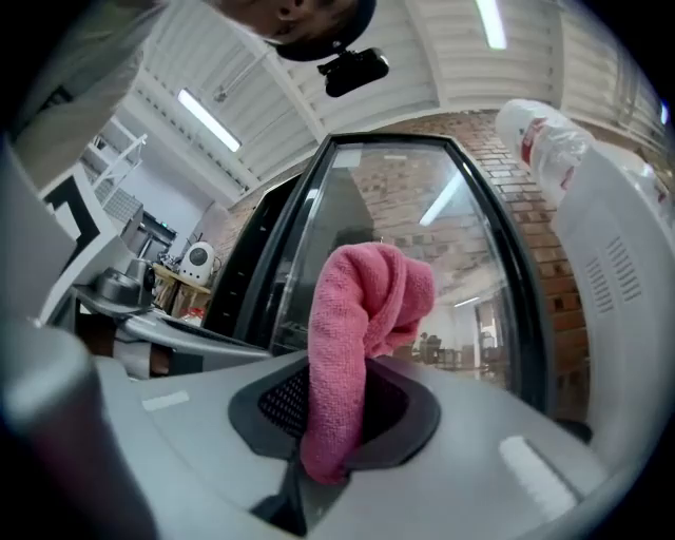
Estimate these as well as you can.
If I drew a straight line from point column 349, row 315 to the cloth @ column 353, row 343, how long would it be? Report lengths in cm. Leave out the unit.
1.4
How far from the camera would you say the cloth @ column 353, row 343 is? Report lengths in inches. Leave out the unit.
2.9
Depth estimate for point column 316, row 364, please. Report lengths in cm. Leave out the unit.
7.3
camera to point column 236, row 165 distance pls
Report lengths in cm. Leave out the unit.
226.3
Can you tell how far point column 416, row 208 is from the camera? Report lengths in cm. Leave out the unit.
24.0
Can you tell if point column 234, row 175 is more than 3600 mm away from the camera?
No.
